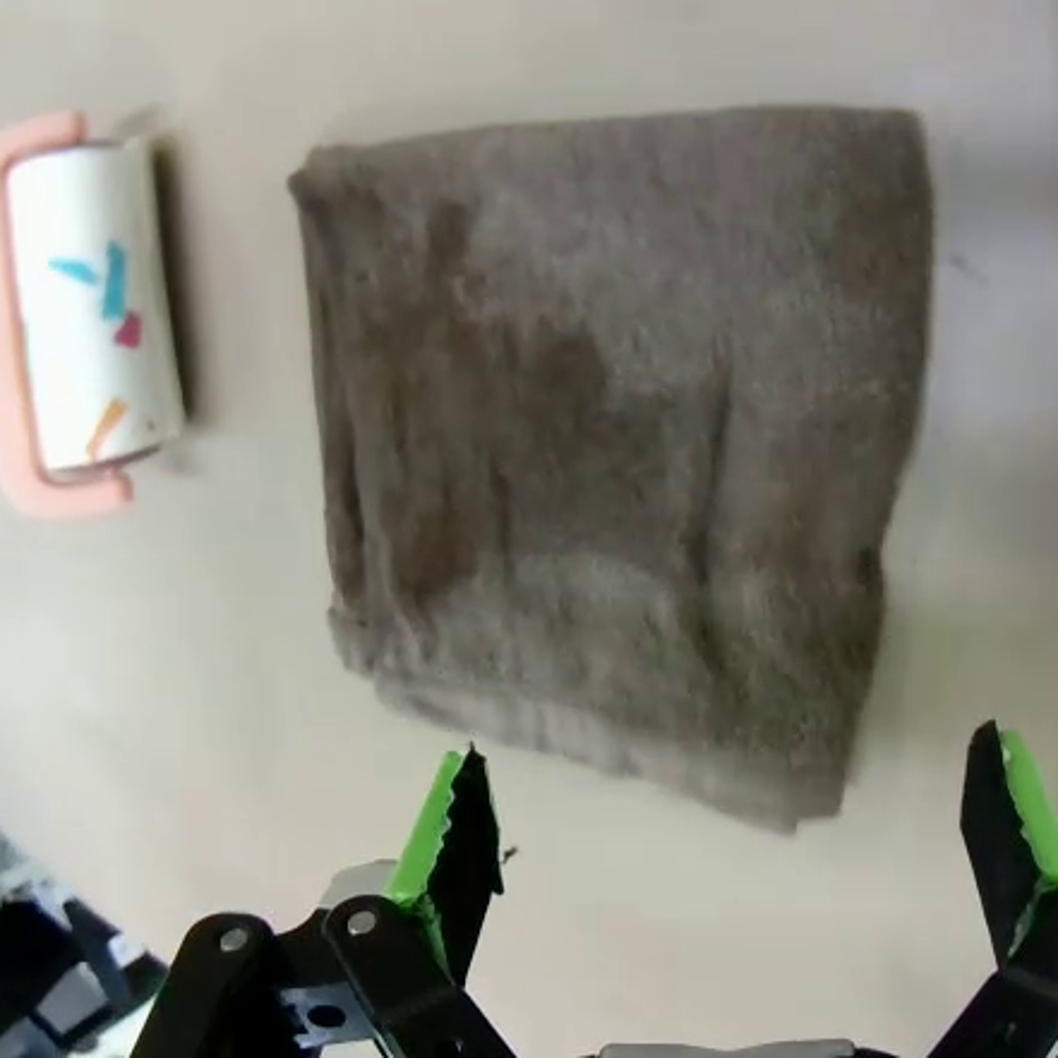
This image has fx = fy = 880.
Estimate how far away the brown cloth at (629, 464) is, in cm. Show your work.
Actual size ≈ 15.6 cm
Endpoints: (605, 120), (651, 778)
Size in pixels = √((651 - 605)² + (778 - 120)²) = 660 px
Depth = focal length · actual size / size in pixels = 880 · 15.6 / 660 = 20.8 cm
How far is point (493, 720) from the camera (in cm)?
23.5
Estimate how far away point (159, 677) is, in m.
0.36
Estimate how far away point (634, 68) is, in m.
0.18
